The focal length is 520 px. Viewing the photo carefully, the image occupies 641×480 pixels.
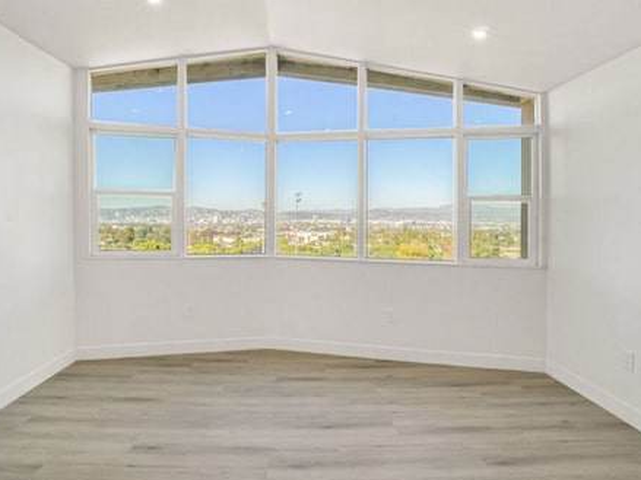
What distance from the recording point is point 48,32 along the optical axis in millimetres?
3681

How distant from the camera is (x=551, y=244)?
14.4 feet

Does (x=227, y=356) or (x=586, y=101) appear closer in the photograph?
(x=586, y=101)

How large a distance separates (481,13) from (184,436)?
10.2 feet

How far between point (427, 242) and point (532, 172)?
1080 mm

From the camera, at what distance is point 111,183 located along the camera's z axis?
4764 millimetres

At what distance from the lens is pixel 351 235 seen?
16.5 feet

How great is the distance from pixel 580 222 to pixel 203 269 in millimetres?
3233

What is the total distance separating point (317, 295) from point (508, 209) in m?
1.90

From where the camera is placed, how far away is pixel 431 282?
15.3 ft

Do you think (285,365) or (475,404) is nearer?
(475,404)

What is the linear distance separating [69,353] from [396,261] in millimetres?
2984

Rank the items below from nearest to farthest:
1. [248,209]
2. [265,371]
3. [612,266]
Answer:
[612,266] < [265,371] < [248,209]

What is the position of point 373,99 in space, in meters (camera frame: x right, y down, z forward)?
(0.50, -1.33, 4.91)

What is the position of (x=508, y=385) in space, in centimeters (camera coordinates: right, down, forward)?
(145, 112, 406)

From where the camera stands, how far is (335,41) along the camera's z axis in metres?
4.35

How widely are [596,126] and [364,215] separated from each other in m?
2.05

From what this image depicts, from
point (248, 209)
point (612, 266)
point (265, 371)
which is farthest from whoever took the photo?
point (248, 209)

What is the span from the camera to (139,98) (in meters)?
4.84

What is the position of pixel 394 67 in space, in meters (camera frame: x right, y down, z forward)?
(0.68, -1.58, 4.77)

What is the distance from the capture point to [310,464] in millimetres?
2740

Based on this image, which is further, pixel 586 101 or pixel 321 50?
pixel 321 50

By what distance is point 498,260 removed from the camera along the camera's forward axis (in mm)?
4565
